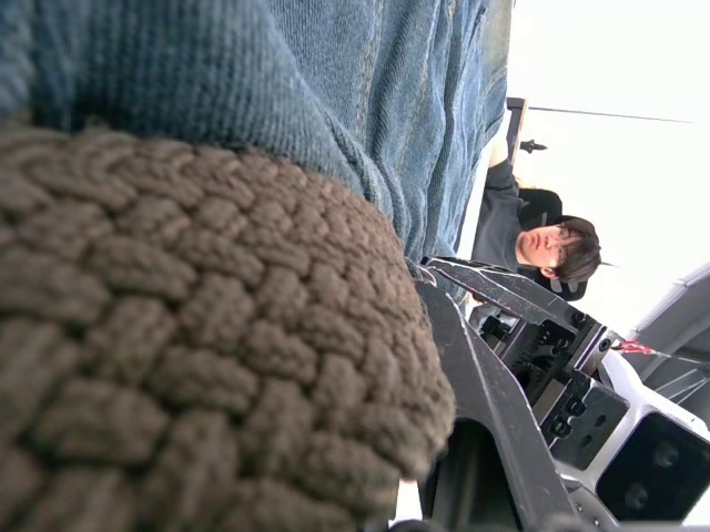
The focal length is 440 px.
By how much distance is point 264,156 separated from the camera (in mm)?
61

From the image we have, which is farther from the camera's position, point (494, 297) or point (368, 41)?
point (494, 297)

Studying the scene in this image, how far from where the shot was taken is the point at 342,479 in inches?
1.81

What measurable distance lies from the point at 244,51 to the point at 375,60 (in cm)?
8.8

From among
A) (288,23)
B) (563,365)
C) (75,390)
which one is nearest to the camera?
(75,390)

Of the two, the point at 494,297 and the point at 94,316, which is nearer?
the point at 94,316

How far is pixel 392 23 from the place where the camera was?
141 millimetres

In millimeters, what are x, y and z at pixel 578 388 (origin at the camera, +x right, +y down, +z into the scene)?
(81, 45, 156)

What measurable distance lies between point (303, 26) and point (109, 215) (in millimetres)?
75

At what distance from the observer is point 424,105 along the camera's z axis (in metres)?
0.177

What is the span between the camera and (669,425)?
15.5cm

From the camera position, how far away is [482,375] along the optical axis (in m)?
0.067

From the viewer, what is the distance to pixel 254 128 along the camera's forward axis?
60 mm

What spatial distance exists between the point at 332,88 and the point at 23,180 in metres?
0.084

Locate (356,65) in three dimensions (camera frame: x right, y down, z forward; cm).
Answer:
(0.1, -5.5, 12.3)

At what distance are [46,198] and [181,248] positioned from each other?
0.013m

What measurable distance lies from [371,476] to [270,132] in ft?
0.152

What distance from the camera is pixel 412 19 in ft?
0.481

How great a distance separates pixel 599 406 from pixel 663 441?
2.7 centimetres

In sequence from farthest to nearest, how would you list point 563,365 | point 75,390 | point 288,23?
point 563,365
point 288,23
point 75,390

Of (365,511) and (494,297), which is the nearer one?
(365,511)

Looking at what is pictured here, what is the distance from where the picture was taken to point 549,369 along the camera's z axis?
0.539 feet

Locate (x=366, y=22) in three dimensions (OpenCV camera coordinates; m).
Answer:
(0.004, -0.067, 0.123)
